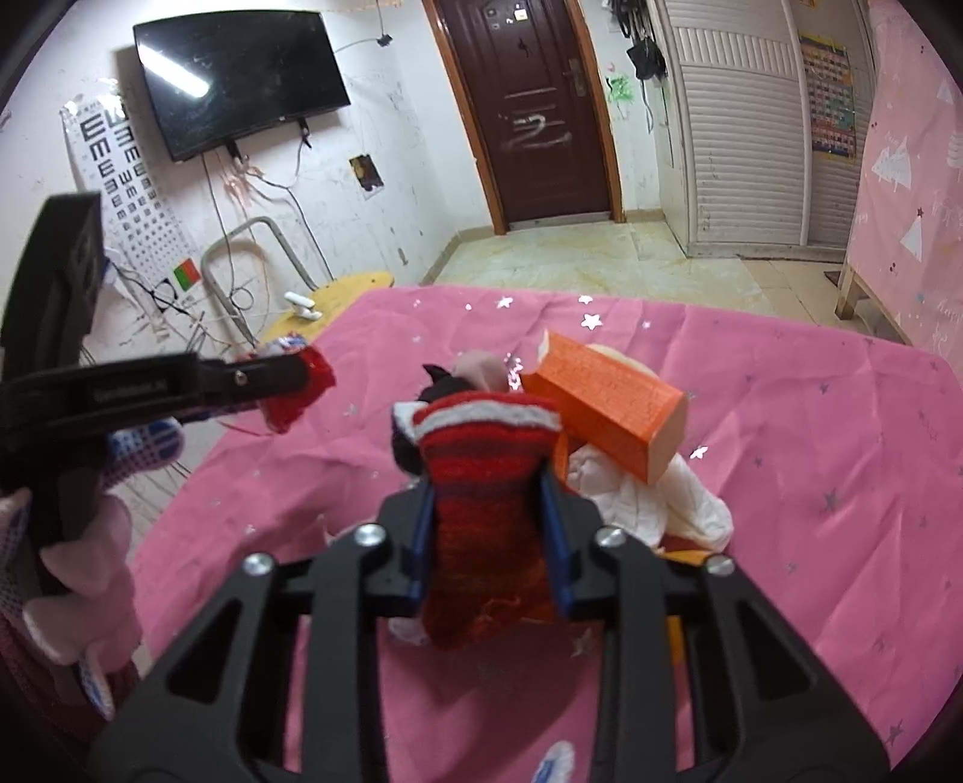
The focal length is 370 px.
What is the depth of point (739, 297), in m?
1.364
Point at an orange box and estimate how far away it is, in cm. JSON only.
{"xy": [613, 406], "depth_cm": 14.0}
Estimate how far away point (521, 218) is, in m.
2.442
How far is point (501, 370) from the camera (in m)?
0.194
